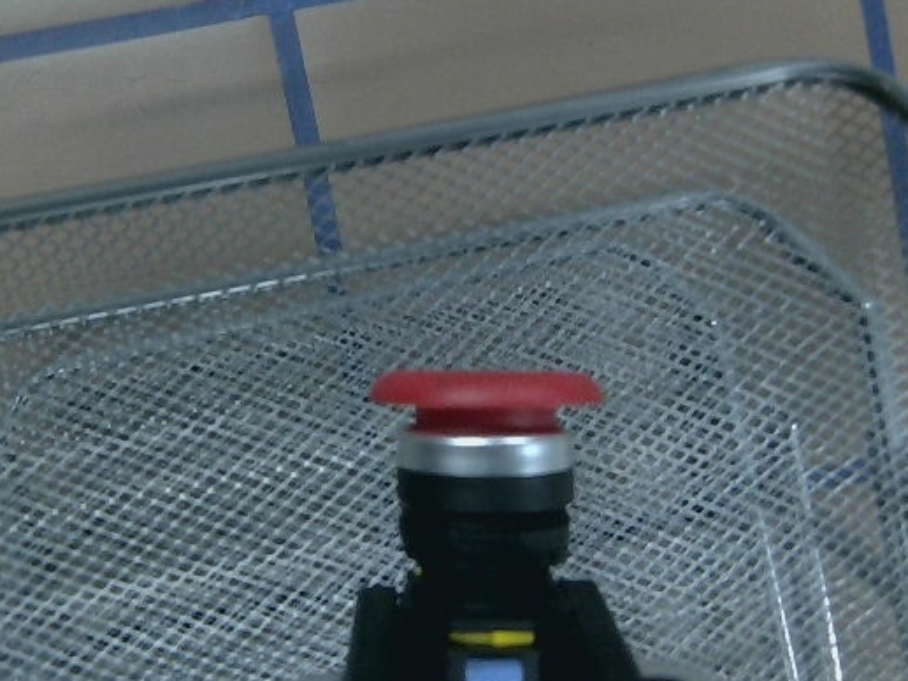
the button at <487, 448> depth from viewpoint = 5.4 inches
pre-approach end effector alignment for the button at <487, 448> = 0.0 inches to the right, 1.7 inches up
